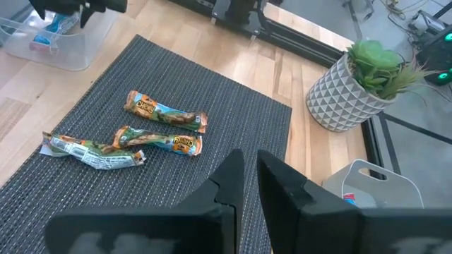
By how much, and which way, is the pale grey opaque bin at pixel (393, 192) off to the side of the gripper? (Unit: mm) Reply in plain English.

Lining my fingers up with the pale grey opaque bin at pixel (393, 192) takes a sideways move of 295mm right.

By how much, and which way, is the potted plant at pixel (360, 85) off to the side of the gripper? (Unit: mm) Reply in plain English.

Lining my fingers up with the potted plant at pixel (360, 85) takes a sideways move of 237mm right.

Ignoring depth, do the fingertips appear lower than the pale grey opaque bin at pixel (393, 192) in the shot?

No.

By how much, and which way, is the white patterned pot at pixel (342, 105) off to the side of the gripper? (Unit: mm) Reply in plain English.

Lining my fingers up with the white patterned pot at pixel (342, 105) takes a sideways move of 219mm right.

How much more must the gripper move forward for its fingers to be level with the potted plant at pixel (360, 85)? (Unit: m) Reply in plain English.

Along where the gripper points, the separation between its tips and the potted plant at pixel (360, 85) is 0.320m.

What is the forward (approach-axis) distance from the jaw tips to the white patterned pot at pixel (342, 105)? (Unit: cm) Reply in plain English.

Counting only the direction the gripper points, the white patterned pot at pixel (342, 105) is ahead of the jaw tips by 33.5cm.

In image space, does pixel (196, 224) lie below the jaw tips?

Yes.

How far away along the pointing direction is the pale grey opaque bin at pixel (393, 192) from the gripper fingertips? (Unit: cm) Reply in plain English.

The forward distance from the fingertips along the tool axis to the pale grey opaque bin at pixel (393, 192) is 24.8cm.

